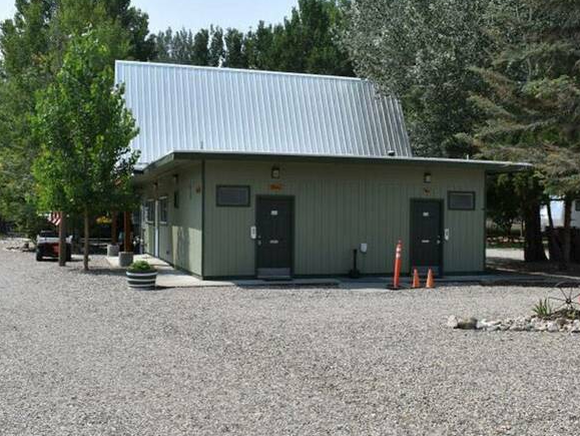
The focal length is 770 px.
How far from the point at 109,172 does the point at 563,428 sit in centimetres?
1756

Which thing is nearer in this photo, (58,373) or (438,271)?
(58,373)

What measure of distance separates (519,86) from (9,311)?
9.04 metres

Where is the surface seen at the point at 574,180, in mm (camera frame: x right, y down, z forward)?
(4352, -569, 11536)

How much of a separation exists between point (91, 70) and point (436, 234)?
35.2 ft

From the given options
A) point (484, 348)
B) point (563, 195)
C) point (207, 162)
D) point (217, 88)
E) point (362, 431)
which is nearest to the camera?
point (362, 431)

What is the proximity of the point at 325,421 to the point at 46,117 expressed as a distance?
17154mm

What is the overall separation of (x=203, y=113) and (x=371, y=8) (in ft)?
23.5

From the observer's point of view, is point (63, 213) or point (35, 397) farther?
point (63, 213)

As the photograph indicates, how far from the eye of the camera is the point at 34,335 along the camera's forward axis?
34.9 feet

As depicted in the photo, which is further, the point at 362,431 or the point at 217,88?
the point at 217,88

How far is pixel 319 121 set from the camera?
26.9 m

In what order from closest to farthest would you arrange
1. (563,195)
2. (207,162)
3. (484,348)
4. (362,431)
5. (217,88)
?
(362,431)
(484,348)
(207,162)
(563,195)
(217,88)

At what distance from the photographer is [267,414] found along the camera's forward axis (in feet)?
21.3

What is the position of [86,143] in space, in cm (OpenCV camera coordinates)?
(-556, -203, 2160)

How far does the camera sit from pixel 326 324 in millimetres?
11668

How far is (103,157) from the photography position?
70.7 feet

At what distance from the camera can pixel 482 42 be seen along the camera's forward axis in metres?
23.3

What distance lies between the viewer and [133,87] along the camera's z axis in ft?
88.1

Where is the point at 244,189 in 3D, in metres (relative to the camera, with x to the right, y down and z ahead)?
(-1.07, -0.67, 18.52)

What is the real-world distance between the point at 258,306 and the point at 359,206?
6185 mm

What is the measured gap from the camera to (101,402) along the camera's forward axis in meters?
6.90

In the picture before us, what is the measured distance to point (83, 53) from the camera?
72.9ft
